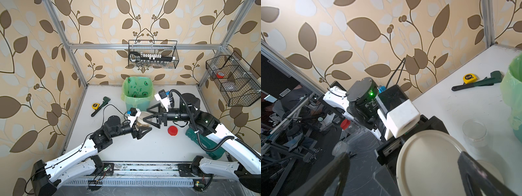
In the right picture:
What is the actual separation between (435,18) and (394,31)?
0.236 m

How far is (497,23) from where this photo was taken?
0.551 m

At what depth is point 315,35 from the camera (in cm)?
57.2

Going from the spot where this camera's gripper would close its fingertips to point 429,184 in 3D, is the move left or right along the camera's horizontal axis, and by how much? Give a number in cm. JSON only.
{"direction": "right", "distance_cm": 2.6}

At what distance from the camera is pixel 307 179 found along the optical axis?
247.7 centimetres

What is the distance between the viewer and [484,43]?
2.169ft

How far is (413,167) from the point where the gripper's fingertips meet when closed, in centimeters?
3.2

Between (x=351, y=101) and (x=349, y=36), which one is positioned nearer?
(x=351, y=101)

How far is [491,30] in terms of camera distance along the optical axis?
59.4 centimetres

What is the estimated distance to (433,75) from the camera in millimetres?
741

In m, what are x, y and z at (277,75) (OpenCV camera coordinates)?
(-0.687, -0.128, 0.738)

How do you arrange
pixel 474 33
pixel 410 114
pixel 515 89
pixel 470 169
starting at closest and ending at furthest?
1. pixel 470 169
2. pixel 410 114
3. pixel 515 89
4. pixel 474 33

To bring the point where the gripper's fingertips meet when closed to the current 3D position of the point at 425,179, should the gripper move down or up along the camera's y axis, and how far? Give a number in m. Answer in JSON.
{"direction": "down", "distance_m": 0.026}

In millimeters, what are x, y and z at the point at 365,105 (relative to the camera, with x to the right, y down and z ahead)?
(-50, 14, 222)

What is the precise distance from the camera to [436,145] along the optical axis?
0.121 m

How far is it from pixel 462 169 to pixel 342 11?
0.681 m

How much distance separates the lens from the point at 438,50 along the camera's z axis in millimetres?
658

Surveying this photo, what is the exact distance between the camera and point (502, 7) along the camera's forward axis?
19.25 inches

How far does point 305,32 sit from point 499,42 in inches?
41.99

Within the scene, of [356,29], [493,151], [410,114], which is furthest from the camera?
[356,29]

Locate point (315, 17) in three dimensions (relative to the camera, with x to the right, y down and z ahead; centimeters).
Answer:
(-34.5, -34.4, 53.7)

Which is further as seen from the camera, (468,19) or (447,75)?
(447,75)

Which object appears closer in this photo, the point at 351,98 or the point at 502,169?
the point at 351,98

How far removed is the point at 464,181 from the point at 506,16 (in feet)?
2.630

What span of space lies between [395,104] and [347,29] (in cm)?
59.4

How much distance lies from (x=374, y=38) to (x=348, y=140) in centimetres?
73.6

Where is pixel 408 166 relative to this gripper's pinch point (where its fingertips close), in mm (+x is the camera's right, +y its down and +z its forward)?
(9, 19, 23)
